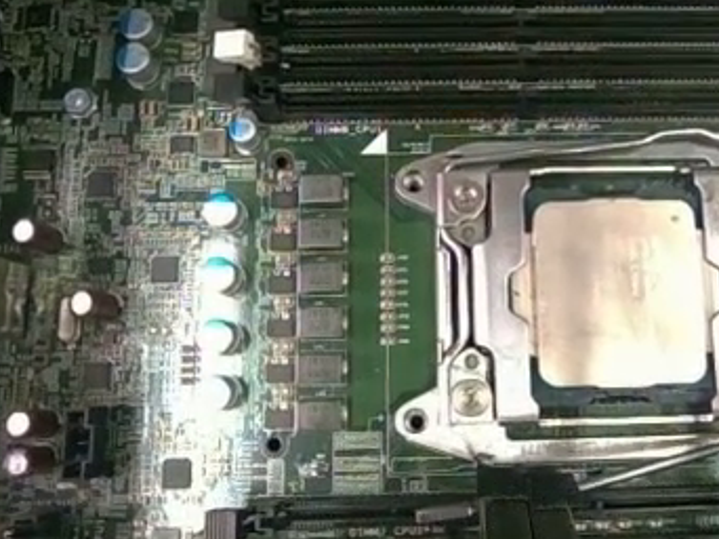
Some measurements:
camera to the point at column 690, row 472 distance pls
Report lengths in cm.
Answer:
18.9
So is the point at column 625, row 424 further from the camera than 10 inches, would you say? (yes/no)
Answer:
no
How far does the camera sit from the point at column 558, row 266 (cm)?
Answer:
19.2
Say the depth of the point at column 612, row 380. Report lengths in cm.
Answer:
18.7
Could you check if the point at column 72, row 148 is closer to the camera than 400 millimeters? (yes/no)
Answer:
yes
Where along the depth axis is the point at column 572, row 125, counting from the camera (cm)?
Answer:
20.3
